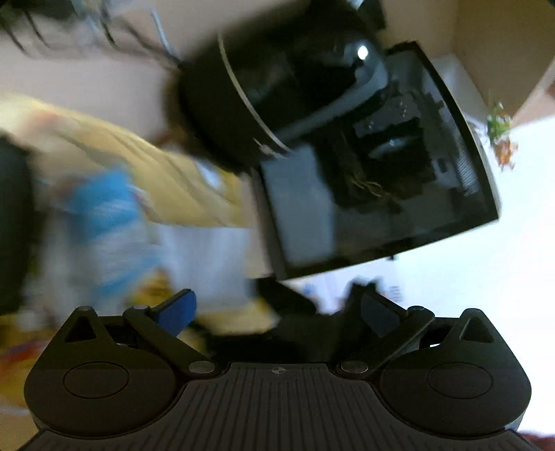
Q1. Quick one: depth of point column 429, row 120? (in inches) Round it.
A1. approximately 16 inches

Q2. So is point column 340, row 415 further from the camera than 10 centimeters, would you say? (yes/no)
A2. no

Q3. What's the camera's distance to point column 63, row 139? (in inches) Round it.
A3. approximately 7 inches

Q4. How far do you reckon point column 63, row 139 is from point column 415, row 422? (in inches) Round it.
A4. approximately 12 inches

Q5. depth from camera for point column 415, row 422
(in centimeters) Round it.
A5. approximately 4 centimeters

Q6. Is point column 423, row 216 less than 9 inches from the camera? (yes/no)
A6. no

